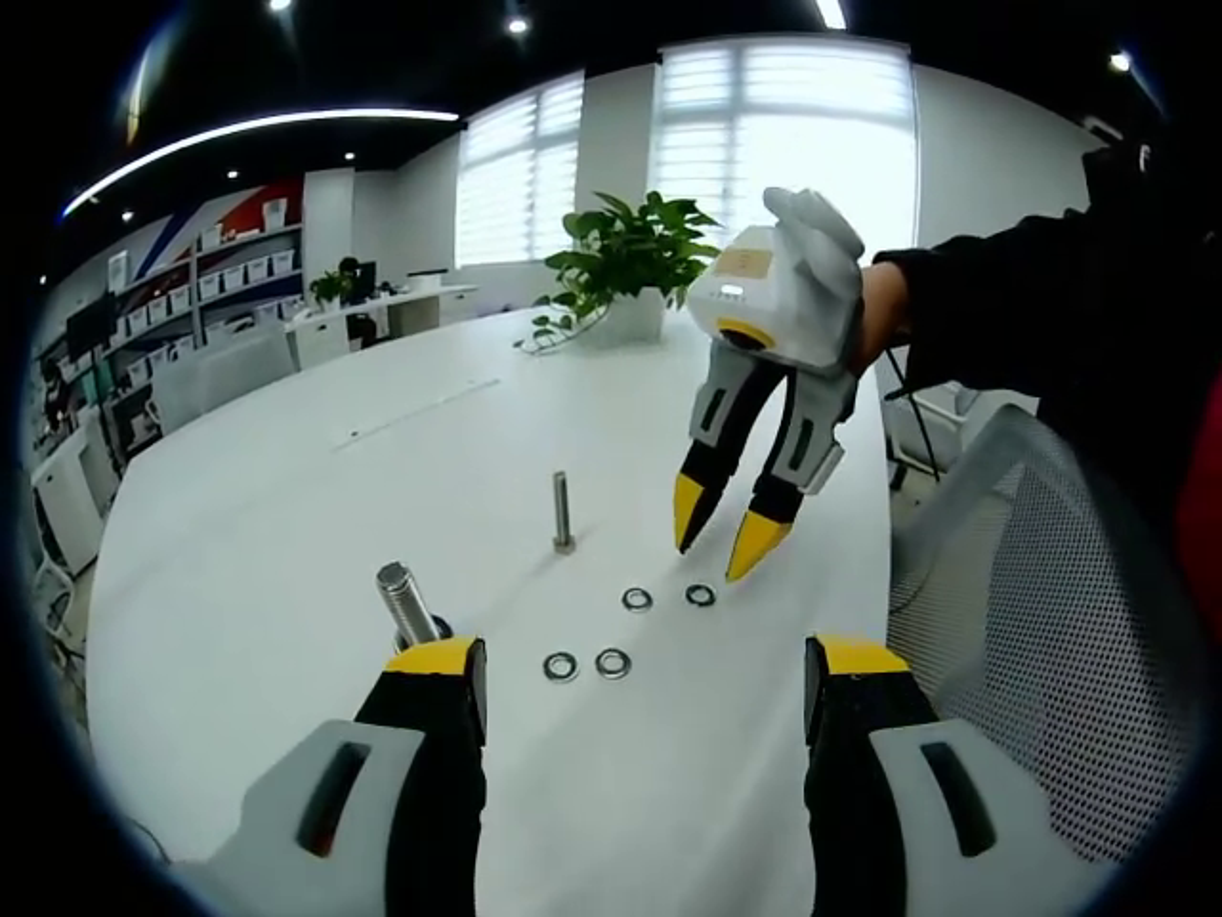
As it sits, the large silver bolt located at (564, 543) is 0.058 metres tall.
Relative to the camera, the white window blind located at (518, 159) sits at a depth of 2.909 metres.
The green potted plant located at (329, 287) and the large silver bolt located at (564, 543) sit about 3.288 metres from each other.
